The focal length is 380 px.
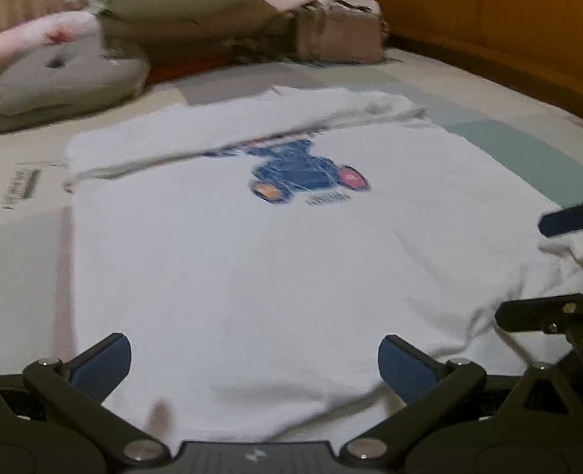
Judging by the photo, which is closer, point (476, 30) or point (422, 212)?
point (422, 212)

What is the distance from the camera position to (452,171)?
34.9 cm

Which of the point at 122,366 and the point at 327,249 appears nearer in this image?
the point at 122,366

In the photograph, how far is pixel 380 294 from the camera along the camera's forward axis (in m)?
0.215

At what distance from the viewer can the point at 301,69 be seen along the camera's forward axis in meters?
0.732

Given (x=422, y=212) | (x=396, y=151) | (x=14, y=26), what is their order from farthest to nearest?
1. (x=14, y=26)
2. (x=396, y=151)
3. (x=422, y=212)

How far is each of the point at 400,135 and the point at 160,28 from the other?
628mm

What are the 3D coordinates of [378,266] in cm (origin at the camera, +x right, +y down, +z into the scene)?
(5.5, 1.8, 23.4)

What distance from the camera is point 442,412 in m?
0.072

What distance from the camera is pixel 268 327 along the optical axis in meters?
0.194

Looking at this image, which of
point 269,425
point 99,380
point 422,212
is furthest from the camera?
point 422,212

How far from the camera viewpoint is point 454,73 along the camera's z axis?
2.597 feet

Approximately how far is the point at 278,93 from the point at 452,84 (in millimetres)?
391

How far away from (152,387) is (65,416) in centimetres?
10.6

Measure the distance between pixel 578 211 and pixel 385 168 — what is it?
0.601 feet

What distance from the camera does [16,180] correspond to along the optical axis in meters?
0.353

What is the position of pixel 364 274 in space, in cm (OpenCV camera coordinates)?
(4.5, 2.2, 22.8)

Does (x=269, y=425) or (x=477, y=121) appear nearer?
(x=269, y=425)

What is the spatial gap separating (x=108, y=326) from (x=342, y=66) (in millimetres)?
750

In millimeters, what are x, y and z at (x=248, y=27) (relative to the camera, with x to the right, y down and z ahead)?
(-95, -512, 826)

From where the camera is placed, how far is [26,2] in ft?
5.184

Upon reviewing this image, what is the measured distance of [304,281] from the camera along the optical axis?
8.77 inches

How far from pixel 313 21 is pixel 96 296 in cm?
78.6
